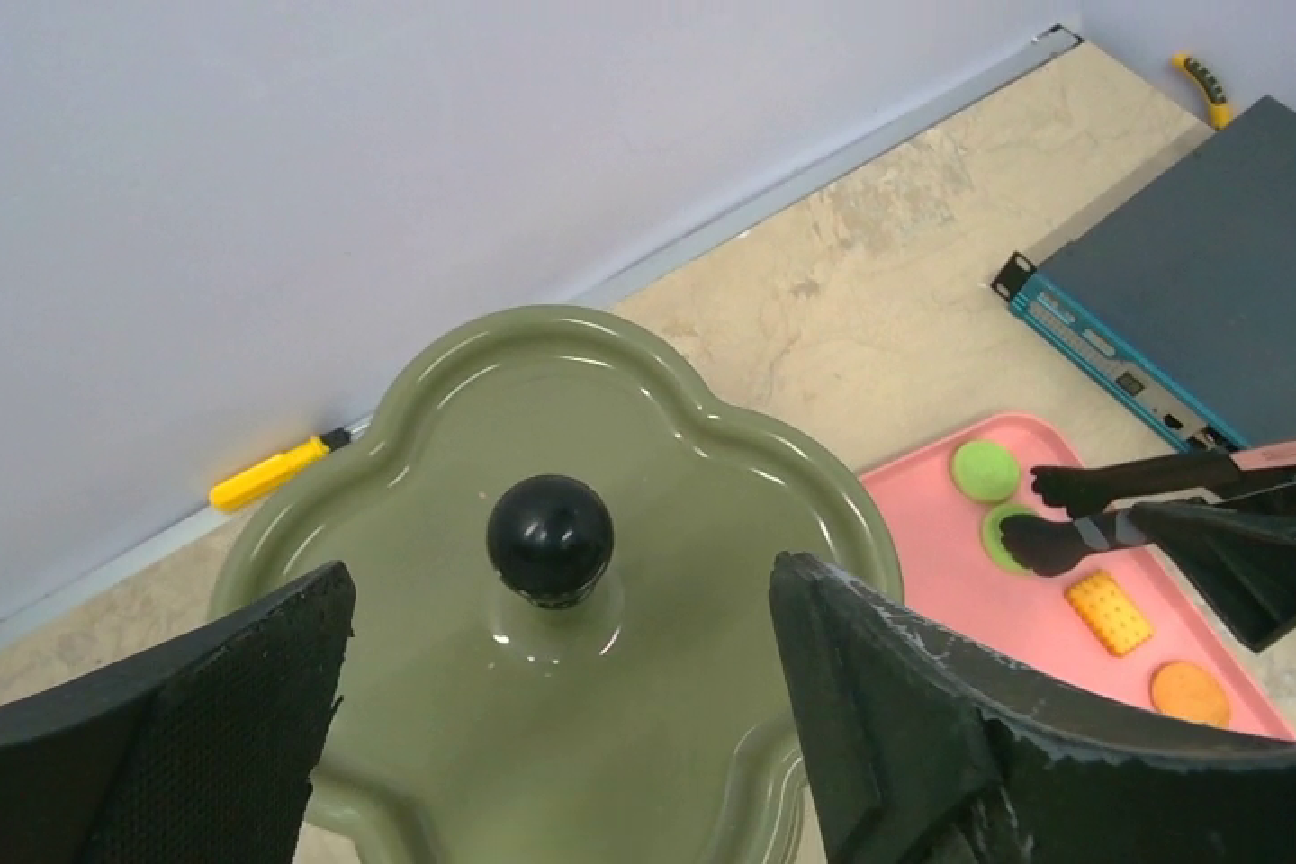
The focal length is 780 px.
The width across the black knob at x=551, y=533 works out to 3 centimetres.
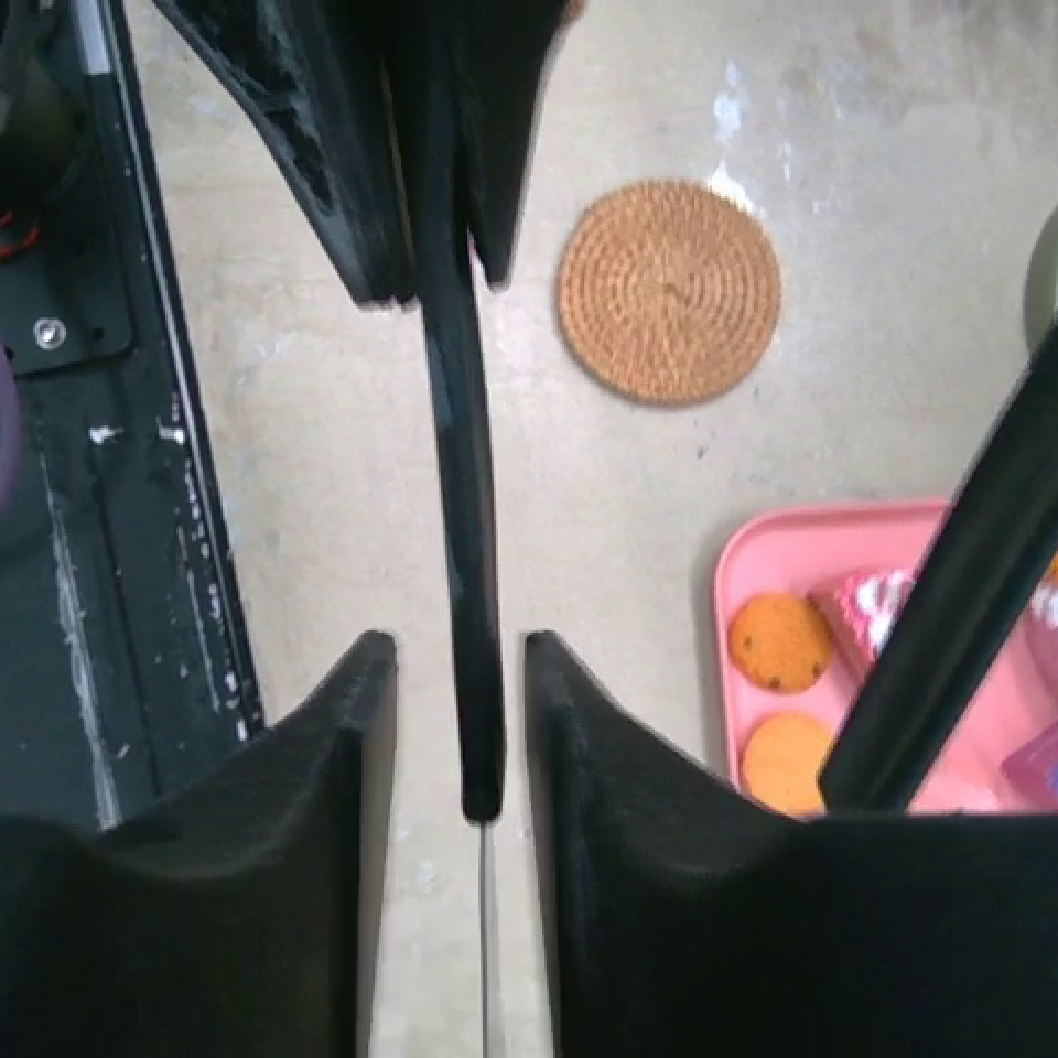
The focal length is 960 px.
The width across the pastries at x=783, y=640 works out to 4 centimetres.
